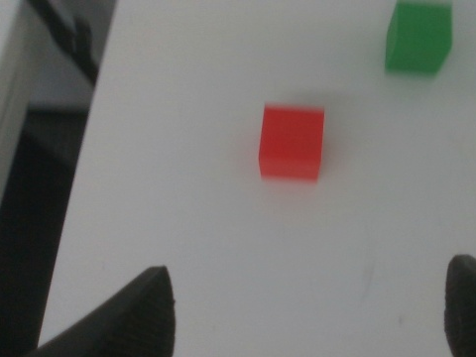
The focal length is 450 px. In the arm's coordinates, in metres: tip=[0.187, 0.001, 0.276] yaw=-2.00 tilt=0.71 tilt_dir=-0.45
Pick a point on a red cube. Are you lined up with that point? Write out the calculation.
Red cube: at (292, 143)
Where the gripper would land if lowered straight down: (306, 319)
Gap right in the image ≈ -0.007 m
Gap up in the image ≈ 0.130 m
Image right, in the arm's axes = (cos(yaw), sin(yaw)) = (cos(-2.00), sin(-2.00)) = (-0.416, -0.909)
Image up, in the arm's axes = (-sin(yaw), cos(yaw)) = (0.909, -0.416)
Move = gap right * image right + gap up * image up = -0.007 * (-0.416, -0.909) + 0.130 * (0.909, -0.416) = (0.121, -0.048) m
New position = tip + move = (0.187, 0.001) + (0.121, -0.048) = (0.308, -0.047) m
Length of the move = sqrt(0.121^2 + (-0.048)^2) = 0.130 m
Lined up (within 0.02 m)? 0.130 >= 0.02, so no
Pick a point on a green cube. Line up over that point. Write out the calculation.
Green cube: at (419, 39)
Where the gripper would land if lowered straight down: (306, 319)
Gap right in the image ≈ 0.106 m
Gap up in the image ≈ 0.223 m
Image right, in the arm's axes = (cos(yaw), sin(yaw)) = (cos(-2.00), sin(-2.00)) = (-0.416, -0.909)
Image up, in the arm's axes = (-sin(yaw), cos(yaw)) = (0.909, -0.416)
Move = gap right * image right + gap up * image up = 0.106 * (-0.416, -0.909) + 0.223 * (0.909, -0.416) = (0.159, -0.189) m
New position = tip + move = (0.187, 0.001) + (0.159, -0.189) = (0.346, -0.188) m
Length of the move = sqrt(0.159^2 + (-0.189)^2) = 0.247 m
Lined up to begin with (within 0.02 m)? 0.247 >= 0.02, so no
